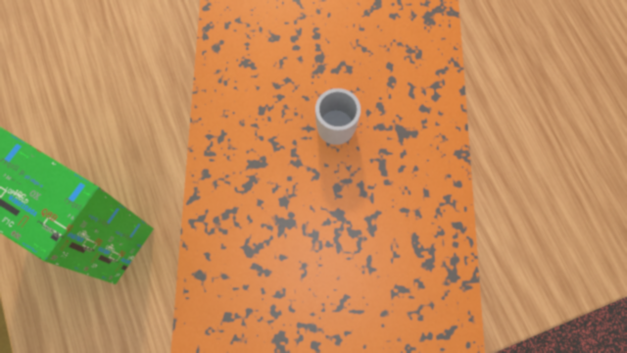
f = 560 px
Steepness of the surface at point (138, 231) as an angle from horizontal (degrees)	90 degrees
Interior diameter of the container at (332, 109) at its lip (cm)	3.2 centimeters
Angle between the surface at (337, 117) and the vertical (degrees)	90 degrees
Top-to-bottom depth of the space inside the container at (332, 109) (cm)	3.6 centimeters
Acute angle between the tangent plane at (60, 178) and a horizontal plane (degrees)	0 degrees
